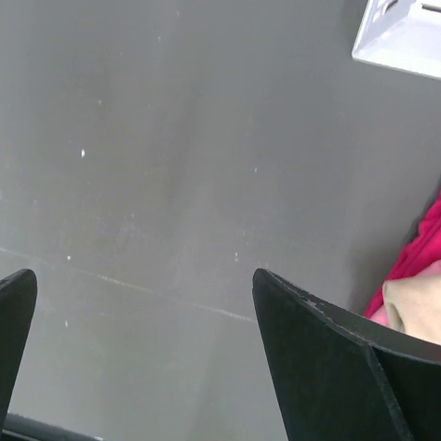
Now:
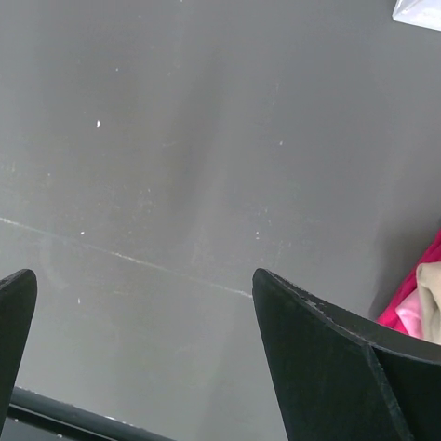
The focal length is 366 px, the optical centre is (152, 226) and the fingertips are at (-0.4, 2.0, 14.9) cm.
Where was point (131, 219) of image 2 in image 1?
[116, 243]
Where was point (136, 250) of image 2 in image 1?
[121, 273]
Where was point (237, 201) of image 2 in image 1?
[217, 225]
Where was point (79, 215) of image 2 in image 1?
[65, 240]
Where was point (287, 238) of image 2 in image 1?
[264, 259]
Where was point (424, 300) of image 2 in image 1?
[390, 315]
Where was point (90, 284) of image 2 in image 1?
[77, 307]
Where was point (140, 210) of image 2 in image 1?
[125, 235]
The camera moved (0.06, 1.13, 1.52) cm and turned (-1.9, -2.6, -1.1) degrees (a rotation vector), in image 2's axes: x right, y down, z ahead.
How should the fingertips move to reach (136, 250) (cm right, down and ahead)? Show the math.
In image 1: (121, 273)
Lens distortion: small
Corrected for the turn = (121, 273) rotated by (1.9, 2.6, 1.1) degrees = (137, 260)
Parallax in y = 260 - 250 = 10 px
Pixels from centre = 260 - 226 = 34 px
Depth = (focal length * move down - pixels from centre * move ahead) / parallax = (366 * 1.13 - 34 * 1.52) / 10 = (413.58 - 51.68) / 10 = 361.9 / 10 = 36.2 cm
Right of the camera = (x - centre x) * depth / focal length = (136 - 152) * 36.2 / 366 = -1.6 cm
Down from the camera = (y - centre y) * depth / focal length = (250 - 226) * 36.2 / 366 = 2.4 cm
From the fingertips = (right, down, depth) - fingertips = (-1.6, 2.4, 36.2) - (-0.4, 2.0, 14.9) = (-1.2, 0.4, 21.3) cm
Would closing now pinch that exact spot? no
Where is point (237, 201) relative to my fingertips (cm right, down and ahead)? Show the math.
In image 1: (217, 225)
Lens distortion: small
Corrected for the turn = (217, 225) rotated by (1.9, 2.6, 1.1) degrees = (234, 214)
Parallax in y = 214 - 201 = 13 px
Pixels from centre = 214 - 226 = -12 px
Depth = (focal length * move down - pixels from centre * move ahead) / parallax = (366 * 1.13 - (-12) * 1.52) / 13 = (413.58 - (-18.24)) / 13 = 431.82 / 13 = 33.2 cm
Right of the camera = (x - centre x) * depth / focal length = (237 - 152) * 33.2 / 366 = 7.7 cm
Down from the camera = (y - centre y) * depth / focal length = (201 - 226) * 33.2 / 366 = -2.3 cm
From the fingertips = (right, down, depth) - fingertips = (7.7, -2.3, 33.2) - (-0.4, 2.0, 14.9) = (8.1, -4.3, 18.3) cm
Would closing now pinch that exact spot? no
